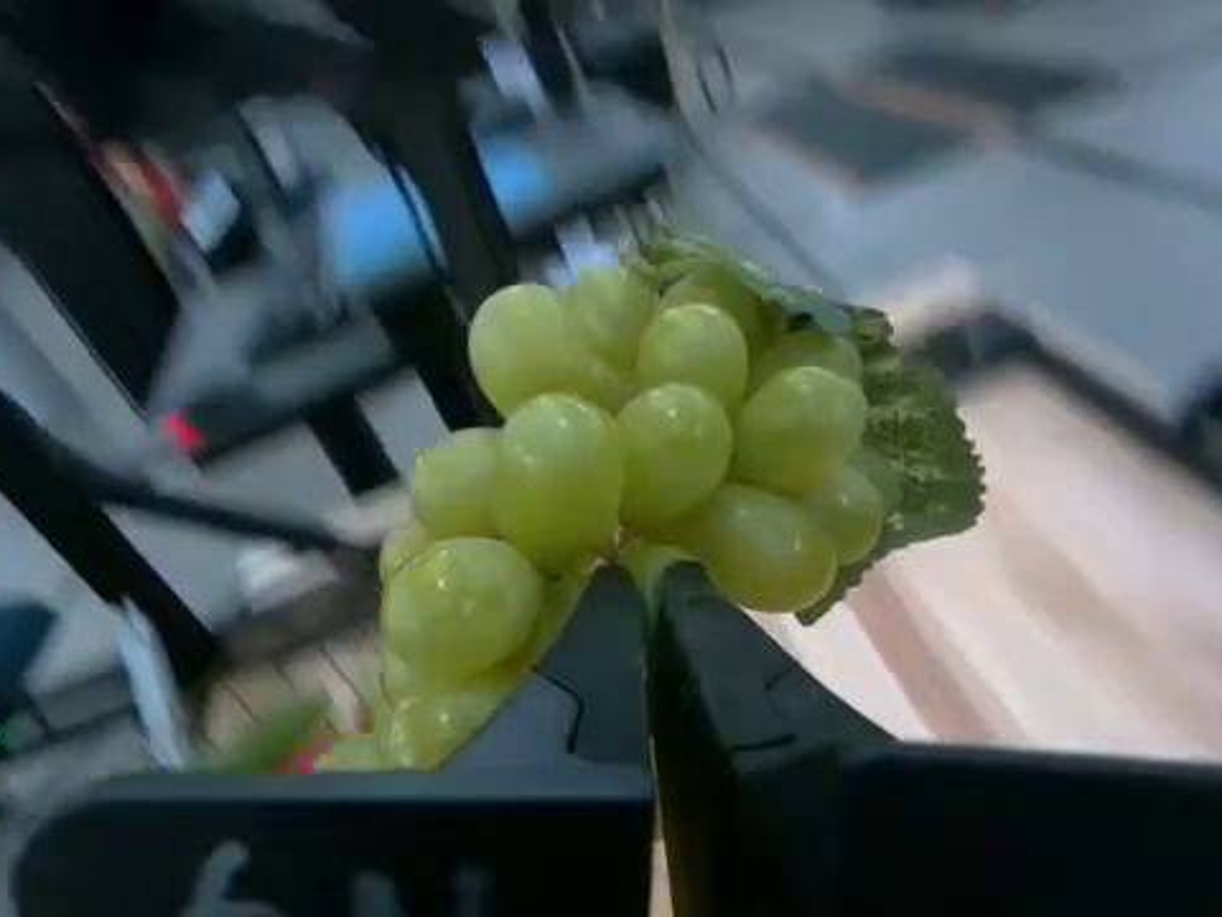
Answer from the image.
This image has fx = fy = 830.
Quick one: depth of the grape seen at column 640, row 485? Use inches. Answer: 4.5 inches
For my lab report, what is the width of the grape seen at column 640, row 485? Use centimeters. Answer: 1.5 centimeters
